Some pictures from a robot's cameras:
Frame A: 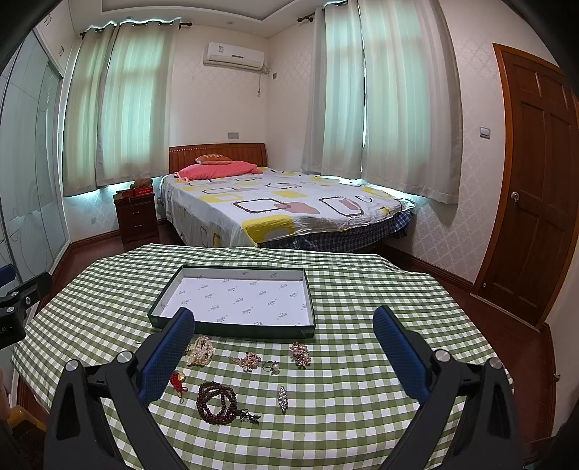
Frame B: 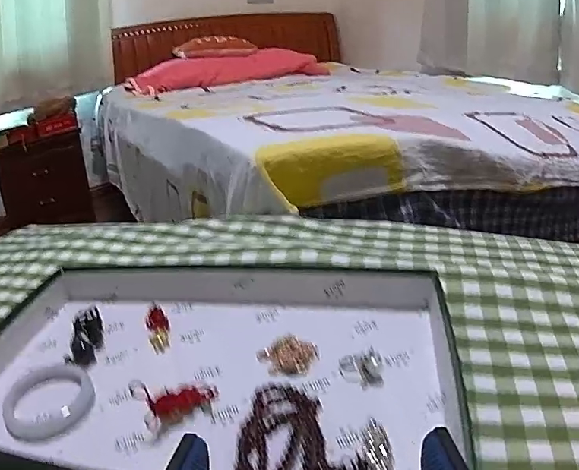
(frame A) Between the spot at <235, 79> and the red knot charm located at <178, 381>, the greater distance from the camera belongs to the spot at <235, 79>.
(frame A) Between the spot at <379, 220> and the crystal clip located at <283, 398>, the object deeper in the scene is the spot at <379, 220>.
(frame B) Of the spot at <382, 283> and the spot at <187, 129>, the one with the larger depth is the spot at <187, 129>.
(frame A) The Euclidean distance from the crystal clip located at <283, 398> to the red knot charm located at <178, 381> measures 17 centimetres.
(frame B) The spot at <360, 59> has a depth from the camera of 272 centimetres.
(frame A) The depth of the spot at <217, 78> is 222 centimetres.
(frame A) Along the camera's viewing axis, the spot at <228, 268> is 57 centimetres out.
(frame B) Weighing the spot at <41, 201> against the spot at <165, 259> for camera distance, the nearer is the spot at <165, 259>.
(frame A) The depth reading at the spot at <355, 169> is 190 centimetres.
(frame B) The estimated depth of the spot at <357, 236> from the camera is 54 centimetres.
